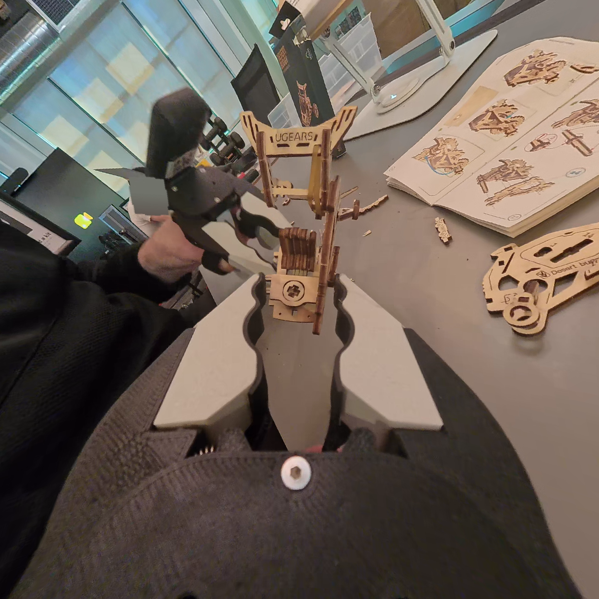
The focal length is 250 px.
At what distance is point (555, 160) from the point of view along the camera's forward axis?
0.164 meters

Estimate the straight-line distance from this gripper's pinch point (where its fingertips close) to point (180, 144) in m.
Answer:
0.167

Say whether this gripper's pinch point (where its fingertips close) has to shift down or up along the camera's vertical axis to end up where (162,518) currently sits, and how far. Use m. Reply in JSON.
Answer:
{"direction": "down", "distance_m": 0.053}

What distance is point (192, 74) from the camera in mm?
4224

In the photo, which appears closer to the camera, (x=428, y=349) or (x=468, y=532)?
(x=468, y=532)

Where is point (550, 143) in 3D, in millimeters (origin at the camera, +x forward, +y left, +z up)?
(175, -175, 108)

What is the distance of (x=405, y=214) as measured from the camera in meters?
0.245

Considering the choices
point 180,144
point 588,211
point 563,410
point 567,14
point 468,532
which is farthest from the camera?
point 567,14

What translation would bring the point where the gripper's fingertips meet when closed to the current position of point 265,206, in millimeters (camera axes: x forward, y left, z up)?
(133, 40, 91)

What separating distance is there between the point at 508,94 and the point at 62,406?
0.447m

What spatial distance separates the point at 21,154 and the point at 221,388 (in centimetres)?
556.5

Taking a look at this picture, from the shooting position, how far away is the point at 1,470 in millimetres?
148

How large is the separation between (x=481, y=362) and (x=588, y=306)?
52mm

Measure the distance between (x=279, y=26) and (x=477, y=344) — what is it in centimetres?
53.2

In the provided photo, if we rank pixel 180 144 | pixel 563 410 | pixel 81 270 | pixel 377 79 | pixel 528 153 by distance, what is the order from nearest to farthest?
pixel 563 410 → pixel 528 153 → pixel 180 144 → pixel 81 270 → pixel 377 79

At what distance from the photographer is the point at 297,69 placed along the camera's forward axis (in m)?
0.392

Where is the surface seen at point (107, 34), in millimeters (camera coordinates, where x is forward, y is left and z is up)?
(3650, 2784, 3845)

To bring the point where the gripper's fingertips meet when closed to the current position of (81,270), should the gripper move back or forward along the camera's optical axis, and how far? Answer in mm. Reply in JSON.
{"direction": "forward", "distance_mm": 224}

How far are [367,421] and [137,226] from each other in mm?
2252

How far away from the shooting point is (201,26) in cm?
402.5

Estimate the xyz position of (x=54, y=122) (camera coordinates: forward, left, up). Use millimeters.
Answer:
(3705, 3613, 2610)

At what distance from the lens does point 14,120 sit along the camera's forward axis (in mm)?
3504

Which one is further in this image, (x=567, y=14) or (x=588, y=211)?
(x=567, y=14)

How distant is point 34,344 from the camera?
200 mm

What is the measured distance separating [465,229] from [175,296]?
3.517 m

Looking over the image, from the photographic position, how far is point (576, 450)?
96mm
